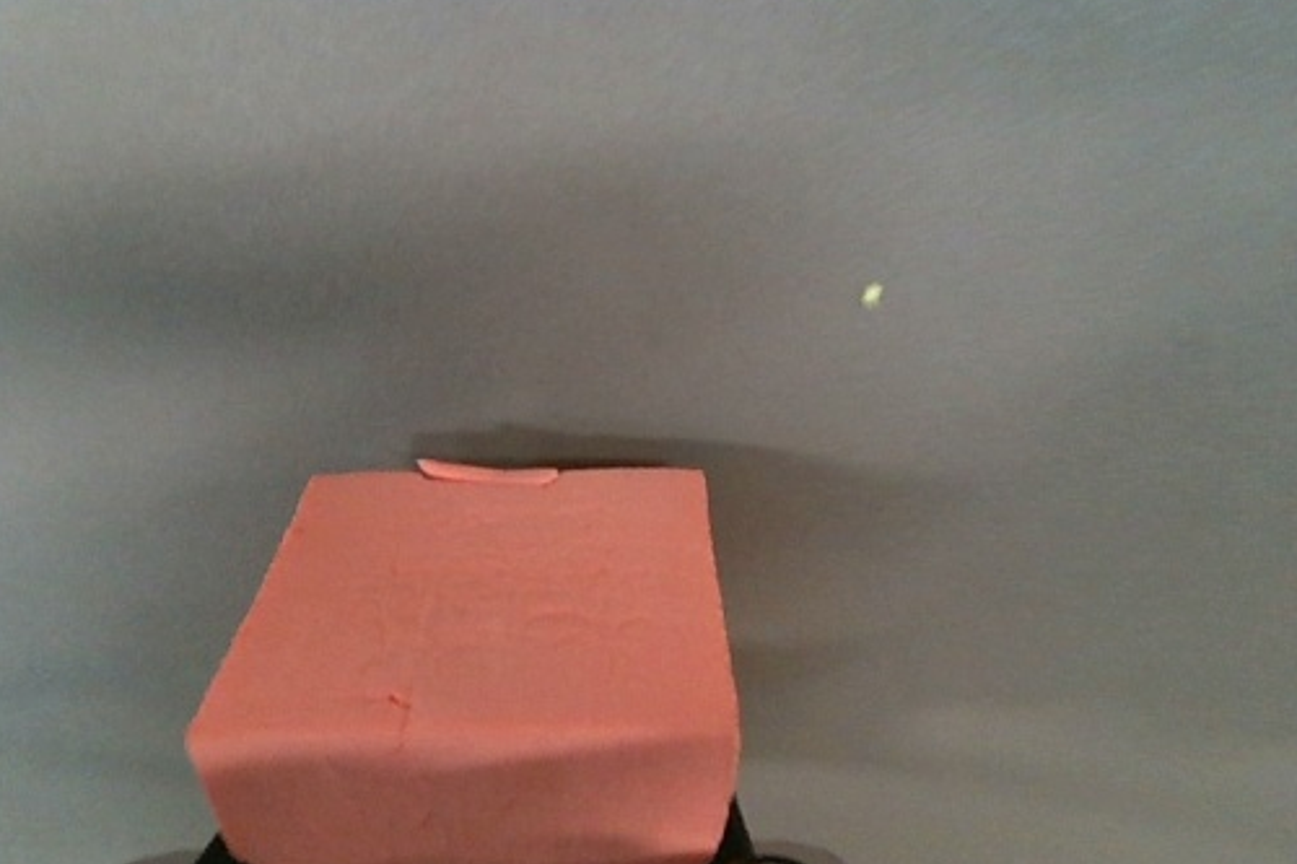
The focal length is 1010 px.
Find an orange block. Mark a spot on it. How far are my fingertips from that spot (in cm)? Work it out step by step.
Where the fingertips would meet: pixel (498, 787), depth ≈ 16.4 cm
Orange block: pixel (463, 735), depth ≈ 11.8 cm
Forward = object depth - fingertip depth = 11.8 - 16.4 = -4.6 cm
Right of the fingertips ≈ -0.1 cm
Down from the fingertips ≈ -2.3 cm
Straight-line distance = √(forward² + right² + down²) = √((-4.6)² + (-0.1)² + (-2.3)²) = 5.1 cm
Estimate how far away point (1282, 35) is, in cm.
13.2
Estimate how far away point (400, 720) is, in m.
0.12
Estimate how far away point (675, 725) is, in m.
0.12
